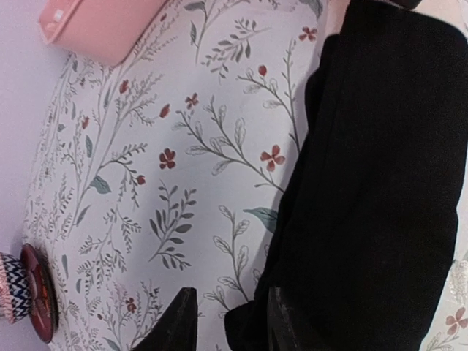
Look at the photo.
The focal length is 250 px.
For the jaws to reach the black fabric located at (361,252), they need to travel 6 cm to the right, 1 cm up and 1 cm forward.
